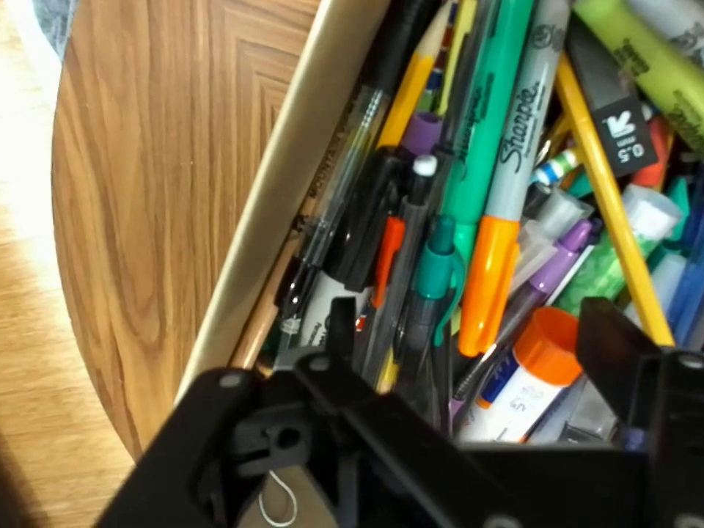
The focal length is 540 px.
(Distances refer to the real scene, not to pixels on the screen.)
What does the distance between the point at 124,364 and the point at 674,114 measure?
0.885ft

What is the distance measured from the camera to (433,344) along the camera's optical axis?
7.68 inches

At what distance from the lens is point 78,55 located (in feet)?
0.759

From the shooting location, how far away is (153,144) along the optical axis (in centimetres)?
24.1

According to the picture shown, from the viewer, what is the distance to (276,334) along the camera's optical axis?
0.201 meters

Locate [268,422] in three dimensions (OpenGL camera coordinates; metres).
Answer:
(-0.017, -0.033, -0.112)

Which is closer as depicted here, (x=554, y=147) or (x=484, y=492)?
(x=484, y=492)

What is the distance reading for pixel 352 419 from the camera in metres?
0.094

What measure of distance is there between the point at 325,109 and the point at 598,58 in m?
0.096

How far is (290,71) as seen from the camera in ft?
0.733

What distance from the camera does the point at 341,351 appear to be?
128 mm

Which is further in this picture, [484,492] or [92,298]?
[92,298]

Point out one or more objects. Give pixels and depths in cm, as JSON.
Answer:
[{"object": "yellow pencil", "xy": [611, 198], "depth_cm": 17.6}, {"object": "long green Sharpie", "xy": [489, 109], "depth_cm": 17.0}, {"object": "green pen", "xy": [437, 273], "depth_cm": 17.8}, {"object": "glue stick", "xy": [521, 382], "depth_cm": 20.9}, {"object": "box", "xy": [261, 193], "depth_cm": 13.0}, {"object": "grey-orange Sharpie", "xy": [517, 147], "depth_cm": 17.7}]

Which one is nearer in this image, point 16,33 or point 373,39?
point 373,39

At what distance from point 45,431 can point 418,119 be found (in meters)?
1.777

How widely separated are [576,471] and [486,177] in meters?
0.112

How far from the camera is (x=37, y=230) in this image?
1367mm

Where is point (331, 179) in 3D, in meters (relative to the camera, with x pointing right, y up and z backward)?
(-0.007, 0.028, -0.177)
